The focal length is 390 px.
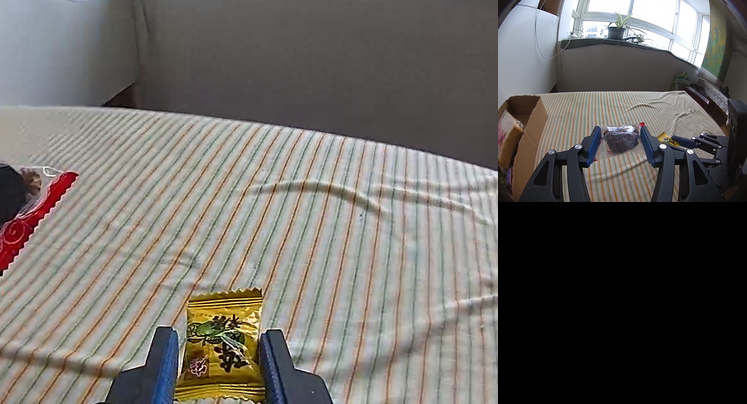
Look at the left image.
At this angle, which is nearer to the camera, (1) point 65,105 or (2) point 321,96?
(1) point 65,105

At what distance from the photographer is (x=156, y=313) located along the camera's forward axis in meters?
0.191

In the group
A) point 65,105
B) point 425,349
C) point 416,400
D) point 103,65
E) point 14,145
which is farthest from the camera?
point 103,65

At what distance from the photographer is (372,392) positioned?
156 millimetres

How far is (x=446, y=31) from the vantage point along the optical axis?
57.7cm

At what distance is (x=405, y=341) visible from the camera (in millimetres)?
176

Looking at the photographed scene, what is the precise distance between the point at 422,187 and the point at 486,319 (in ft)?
0.402

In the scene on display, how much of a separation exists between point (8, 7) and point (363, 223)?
54.3 cm

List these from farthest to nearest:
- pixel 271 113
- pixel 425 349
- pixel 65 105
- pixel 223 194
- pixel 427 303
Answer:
pixel 271 113, pixel 65 105, pixel 223 194, pixel 427 303, pixel 425 349

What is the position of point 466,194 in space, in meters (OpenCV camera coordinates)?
(0.174, -0.010, 0.279)

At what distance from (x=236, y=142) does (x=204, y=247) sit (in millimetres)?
123

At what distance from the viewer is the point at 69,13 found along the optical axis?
0.561 m

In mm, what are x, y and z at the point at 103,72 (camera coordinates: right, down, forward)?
(-277, -260, 701)

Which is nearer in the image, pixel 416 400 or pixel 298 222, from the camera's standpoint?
pixel 416 400

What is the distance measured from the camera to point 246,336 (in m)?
0.104

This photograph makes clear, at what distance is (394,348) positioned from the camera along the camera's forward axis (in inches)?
6.83

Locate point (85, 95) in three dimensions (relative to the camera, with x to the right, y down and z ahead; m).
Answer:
(-0.298, -0.204, 0.664)

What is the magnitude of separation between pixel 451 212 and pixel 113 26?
0.690m

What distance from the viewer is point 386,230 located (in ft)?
0.800

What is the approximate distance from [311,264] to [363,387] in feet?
0.261

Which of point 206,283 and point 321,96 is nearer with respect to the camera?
point 206,283

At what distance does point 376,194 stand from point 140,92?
0.709 m

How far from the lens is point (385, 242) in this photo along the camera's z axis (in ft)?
0.774
